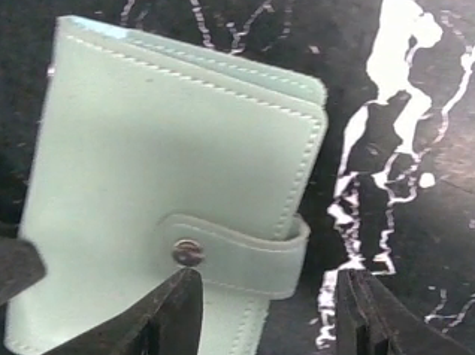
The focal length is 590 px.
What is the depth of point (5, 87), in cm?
17.3
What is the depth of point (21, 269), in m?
0.172
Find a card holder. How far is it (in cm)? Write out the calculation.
Position in the image: (177, 148)
Edges: (30, 183), (308, 233)
Size in pixels = sqrt((308 - 30)^2 + (233 - 183)^2) = 282 px
Actual size: about 8.2 cm
Depth = focal length * actual size / size in pixels = 590 * 8.2 / 282 = 17.2 cm
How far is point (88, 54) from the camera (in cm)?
15.5
